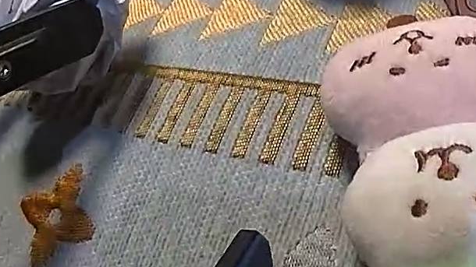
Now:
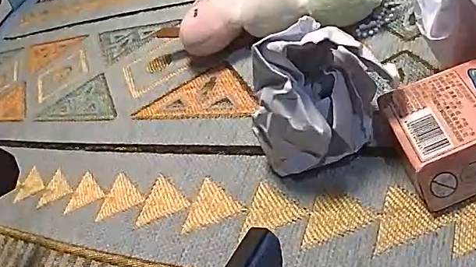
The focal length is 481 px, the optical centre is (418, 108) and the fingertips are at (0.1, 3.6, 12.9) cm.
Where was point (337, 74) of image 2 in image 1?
out of view
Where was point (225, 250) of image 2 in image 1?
[245, 54]
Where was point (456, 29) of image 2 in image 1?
out of view
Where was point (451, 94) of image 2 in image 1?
out of view
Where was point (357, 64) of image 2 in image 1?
out of view
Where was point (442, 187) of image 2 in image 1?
out of view
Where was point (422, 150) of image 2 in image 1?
out of view
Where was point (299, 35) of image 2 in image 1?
out of view
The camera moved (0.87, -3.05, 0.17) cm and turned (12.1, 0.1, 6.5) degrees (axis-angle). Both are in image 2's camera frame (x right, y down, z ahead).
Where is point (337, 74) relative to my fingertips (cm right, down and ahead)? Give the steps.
In image 1: out of view, so can't triangulate
Depth by eye ≈ 16.3 cm
Right of the camera = (x - centre x) * depth / focal length = (337 - 418) * 16.3 / 481 = -2.7 cm
Down from the camera = (y - centre y) * depth / focal length = (74 - 108) * 16.3 / 481 = -1.2 cm
From the fingertips = (right, down, depth) - fingertips = (-2.7, -1.2, 16.3) - (0.1, 3.6, 12.9) = (-2.8, -4.8, 3.4) cm
Between the fingers? no
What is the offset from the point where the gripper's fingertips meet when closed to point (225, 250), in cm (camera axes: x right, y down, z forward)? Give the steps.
In image 1: (245, 54)
Lens distortion: too large to triangulate
Depth by eye ≈ 16.1 cm
Right of the camera ≈ -7.1 cm
Down from the camera ≈ 5.2 cm
From the fingertips = (right, down, depth) - fingertips = (-7.1, 5.2, 16.1) - (0.1, 3.6, 12.9) = (-7.2, 1.6, 3.2) cm
Between the fingers? no
